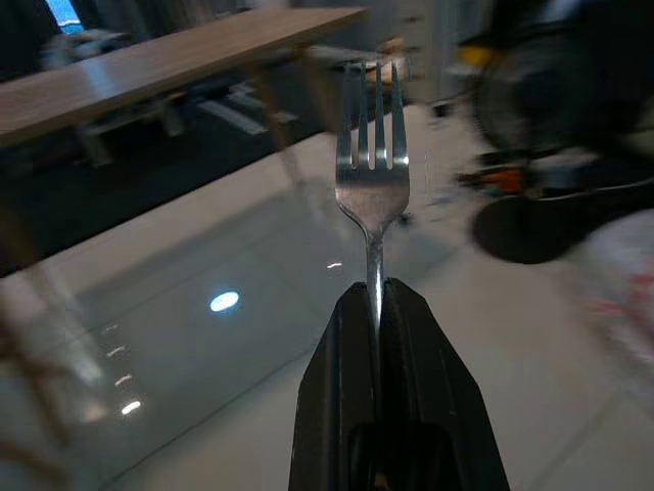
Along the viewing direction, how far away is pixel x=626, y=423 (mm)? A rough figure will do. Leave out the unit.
813
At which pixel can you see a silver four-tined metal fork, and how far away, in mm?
x=373, y=188, 124 mm
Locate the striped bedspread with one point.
No striped bedspread in this image
